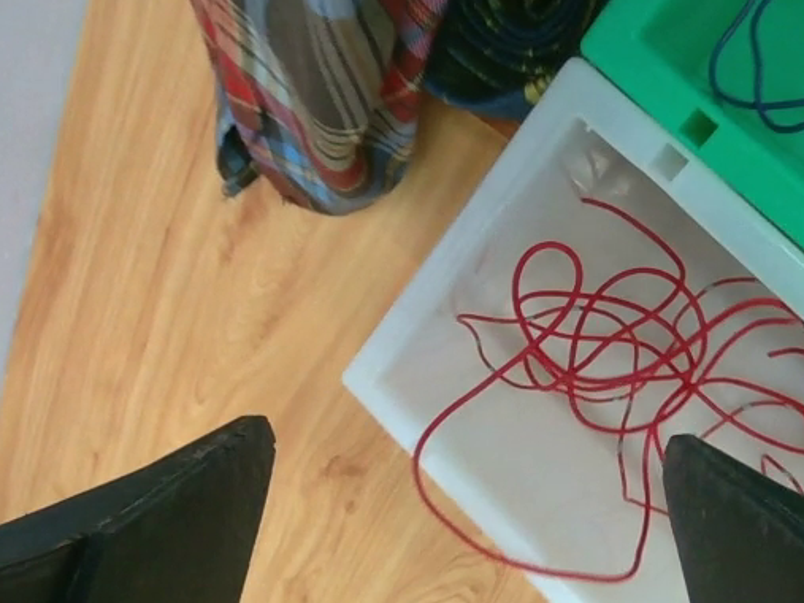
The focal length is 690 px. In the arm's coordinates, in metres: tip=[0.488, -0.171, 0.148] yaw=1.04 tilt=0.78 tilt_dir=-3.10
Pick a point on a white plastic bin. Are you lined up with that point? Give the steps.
White plastic bin: at (459, 251)
Going straight down, the gripper lands at: (623, 336)
Offset right in the image ≈ -0.027 m
Offset up in the image ≈ 0.035 m
Image right, in the arm's axes = (cos(yaw), sin(yaw)) = (cos(1.04), sin(1.04)) = (0.506, 0.862)
Image up, in the arm's axes = (-sin(yaw), cos(yaw)) = (-0.862, 0.506)
Move = offset right * image right + offset up * image up = -0.027 * (0.506, 0.862) + 0.035 * (-0.862, 0.506) = (-0.044, -0.006) m
New position = tip + move = (0.488, -0.171) + (-0.044, -0.006) = (0.444, -0.177) m
Distance to move = sqrt((-0.044)^2 + (-0.006)^2) = 0.044 m
Lined up (within 0.02 m)? 0.044 >= 0.02, so no
